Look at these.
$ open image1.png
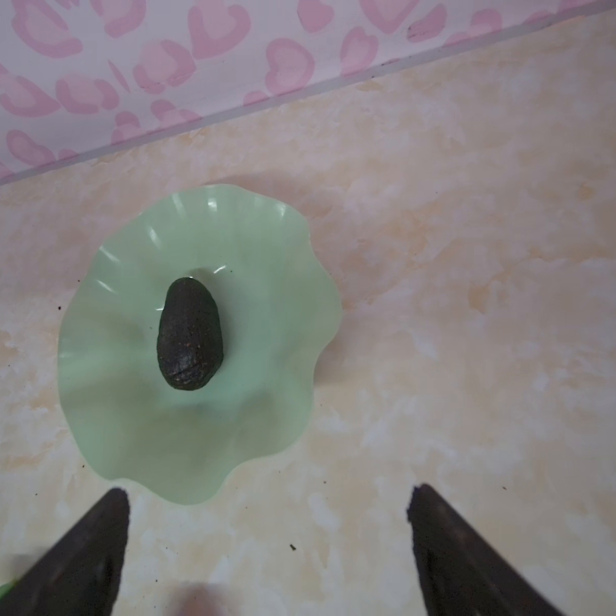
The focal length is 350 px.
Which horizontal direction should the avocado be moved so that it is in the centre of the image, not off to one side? right
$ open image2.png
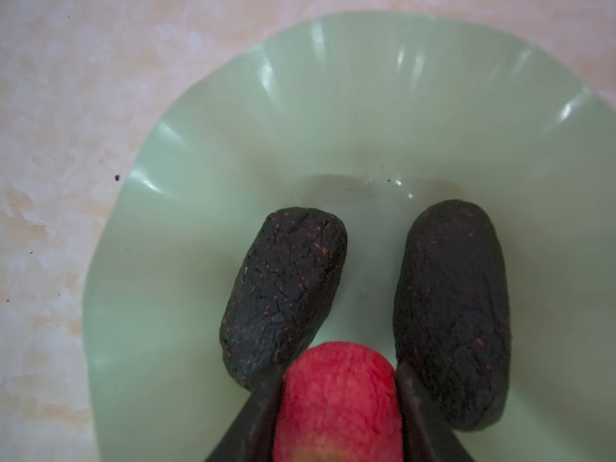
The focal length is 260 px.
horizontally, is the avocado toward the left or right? right
